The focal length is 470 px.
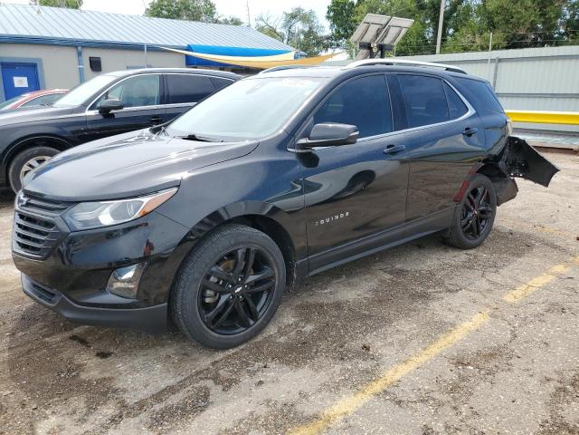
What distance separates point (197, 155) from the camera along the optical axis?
2.95 m

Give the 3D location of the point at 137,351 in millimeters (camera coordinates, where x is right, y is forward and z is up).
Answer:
(-983, 3061, -860)

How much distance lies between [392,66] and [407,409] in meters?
2.78

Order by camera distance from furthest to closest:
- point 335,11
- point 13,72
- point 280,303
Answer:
point 335,11
point 13,72
point 280,303

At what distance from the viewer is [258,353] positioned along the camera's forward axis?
3.02 m

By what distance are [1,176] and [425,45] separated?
42.8 m

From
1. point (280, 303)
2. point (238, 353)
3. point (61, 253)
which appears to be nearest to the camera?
point (61, 253)

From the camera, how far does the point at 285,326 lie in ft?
11.0

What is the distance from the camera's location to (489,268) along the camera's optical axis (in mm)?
4477

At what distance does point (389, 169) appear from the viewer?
3781 millimetres

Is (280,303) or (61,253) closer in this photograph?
(61,253)

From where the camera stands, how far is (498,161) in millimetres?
4938

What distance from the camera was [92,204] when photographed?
102 inches

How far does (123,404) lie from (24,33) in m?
18.4

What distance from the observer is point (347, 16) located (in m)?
55.0

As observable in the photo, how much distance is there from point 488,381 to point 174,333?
6.61 ft

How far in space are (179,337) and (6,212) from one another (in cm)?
442

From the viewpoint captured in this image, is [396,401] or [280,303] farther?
[280,303]

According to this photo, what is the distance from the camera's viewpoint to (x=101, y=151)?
3.26m

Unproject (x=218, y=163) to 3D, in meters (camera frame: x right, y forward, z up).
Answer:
(-0.44, 2.91, 0.33)

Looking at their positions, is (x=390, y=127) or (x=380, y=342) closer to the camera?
(x=380, y=342)

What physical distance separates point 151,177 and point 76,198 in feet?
1.37

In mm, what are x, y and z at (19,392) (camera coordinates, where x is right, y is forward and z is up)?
(-1492, 2623, -967)
